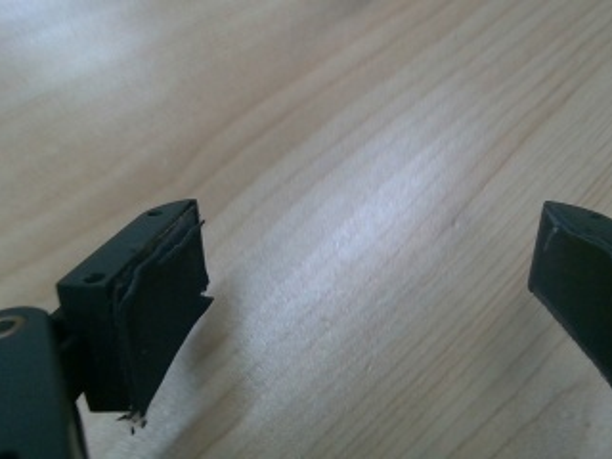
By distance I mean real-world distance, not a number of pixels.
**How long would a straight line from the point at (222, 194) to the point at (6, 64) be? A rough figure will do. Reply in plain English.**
The point at (6, 64) lies at a distance from the point at (222, 194) of about 0.10 m.

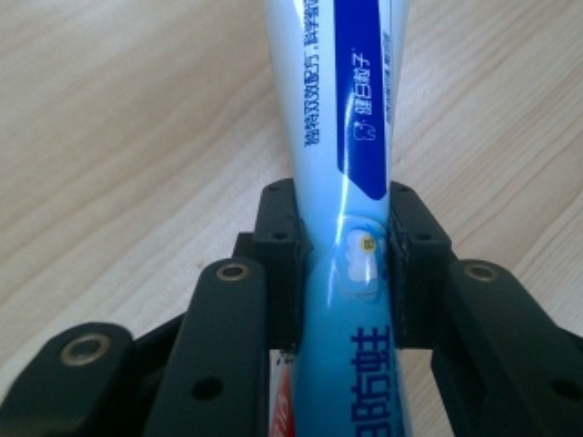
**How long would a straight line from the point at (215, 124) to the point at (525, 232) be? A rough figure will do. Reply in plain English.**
The point at (525, 232) lies at a distance from the point at (215, 124) of about 0.14 m.

